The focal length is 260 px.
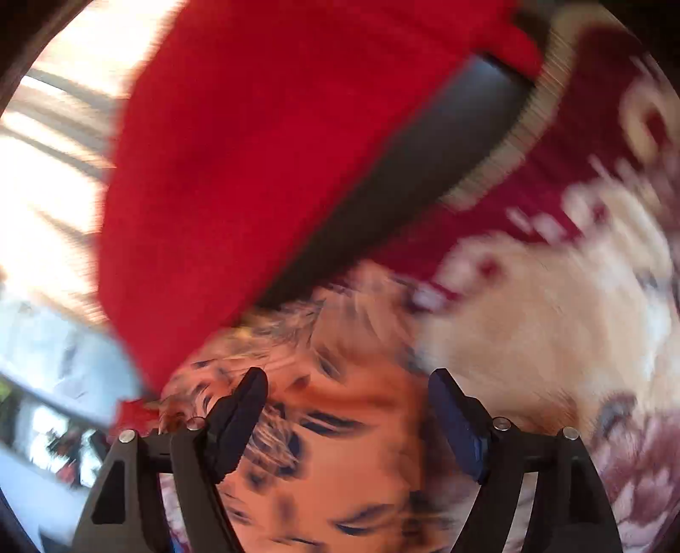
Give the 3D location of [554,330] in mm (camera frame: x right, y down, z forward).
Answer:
(111, 17, 103)

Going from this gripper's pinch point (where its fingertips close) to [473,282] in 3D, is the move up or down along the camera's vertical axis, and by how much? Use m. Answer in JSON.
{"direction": "up", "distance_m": 0.047}

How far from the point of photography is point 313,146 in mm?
205

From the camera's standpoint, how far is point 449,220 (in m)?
0.19

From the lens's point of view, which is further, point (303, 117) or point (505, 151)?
point (303, 117)

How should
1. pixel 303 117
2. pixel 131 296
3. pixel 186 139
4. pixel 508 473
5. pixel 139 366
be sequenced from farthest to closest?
pixel 139 366 → pixel 131 296 → pixel 186 139 → pixel 303 117 → pixel 508 473

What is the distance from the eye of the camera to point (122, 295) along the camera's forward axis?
496 mm

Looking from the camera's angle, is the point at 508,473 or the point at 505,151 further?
the point at 505,151

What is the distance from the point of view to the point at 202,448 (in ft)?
0.21

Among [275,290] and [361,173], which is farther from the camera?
[275,290]

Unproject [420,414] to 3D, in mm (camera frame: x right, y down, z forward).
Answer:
(44, 66, 136)

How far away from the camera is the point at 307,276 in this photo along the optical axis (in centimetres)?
27.2

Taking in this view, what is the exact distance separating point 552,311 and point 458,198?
0.12 m

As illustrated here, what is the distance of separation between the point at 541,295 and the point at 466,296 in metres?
0.05

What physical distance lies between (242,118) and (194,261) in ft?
0.70

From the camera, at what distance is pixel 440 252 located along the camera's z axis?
18.4 cm

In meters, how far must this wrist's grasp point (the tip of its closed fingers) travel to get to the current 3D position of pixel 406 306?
0.07

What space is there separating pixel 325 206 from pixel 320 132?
70mm

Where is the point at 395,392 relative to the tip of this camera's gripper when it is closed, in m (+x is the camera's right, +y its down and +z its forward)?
(0.029, 0.018, 0.015)

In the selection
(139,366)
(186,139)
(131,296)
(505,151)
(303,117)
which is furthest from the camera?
(139,366)

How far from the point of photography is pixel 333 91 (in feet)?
0.57

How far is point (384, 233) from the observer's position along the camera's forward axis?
0.738 feet

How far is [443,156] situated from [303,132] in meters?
0.12

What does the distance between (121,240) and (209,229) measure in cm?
31.8

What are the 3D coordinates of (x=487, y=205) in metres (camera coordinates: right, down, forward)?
(0.111, -0.072, 0.171)

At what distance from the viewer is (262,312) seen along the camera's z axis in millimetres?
322

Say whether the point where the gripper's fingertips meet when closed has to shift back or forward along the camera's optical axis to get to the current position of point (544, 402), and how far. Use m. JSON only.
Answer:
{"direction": "back", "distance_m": 0.037}
